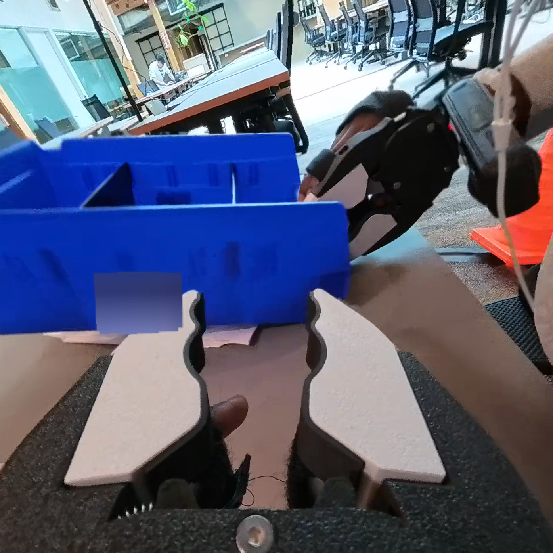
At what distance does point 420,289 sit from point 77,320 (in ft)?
0.863

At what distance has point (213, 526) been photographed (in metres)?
0.046

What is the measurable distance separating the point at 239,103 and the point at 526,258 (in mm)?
1322

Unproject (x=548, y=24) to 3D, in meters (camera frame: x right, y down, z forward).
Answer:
(2.743, -2.527, 3.837)

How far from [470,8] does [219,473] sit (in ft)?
15.807

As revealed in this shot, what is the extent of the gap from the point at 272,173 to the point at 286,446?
28.6cm

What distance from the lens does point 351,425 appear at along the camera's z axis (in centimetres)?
6.9

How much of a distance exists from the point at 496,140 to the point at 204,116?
155.6 centimetres

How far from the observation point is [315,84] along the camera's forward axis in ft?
17.397

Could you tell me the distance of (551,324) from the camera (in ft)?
0.686

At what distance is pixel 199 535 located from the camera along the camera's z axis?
0.145 ft

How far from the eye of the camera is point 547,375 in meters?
0.245

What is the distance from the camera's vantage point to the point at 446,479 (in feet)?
0.193

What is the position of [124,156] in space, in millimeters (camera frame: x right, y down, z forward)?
(-168, -127, 354)

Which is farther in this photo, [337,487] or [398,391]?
[398,391]

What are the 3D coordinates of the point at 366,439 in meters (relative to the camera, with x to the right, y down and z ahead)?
(0.019, 0.035, 0.066)

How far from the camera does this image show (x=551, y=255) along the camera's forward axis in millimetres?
224

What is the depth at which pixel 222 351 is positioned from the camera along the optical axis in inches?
10.25

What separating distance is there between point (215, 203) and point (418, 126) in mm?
217

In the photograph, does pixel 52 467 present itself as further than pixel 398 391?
No
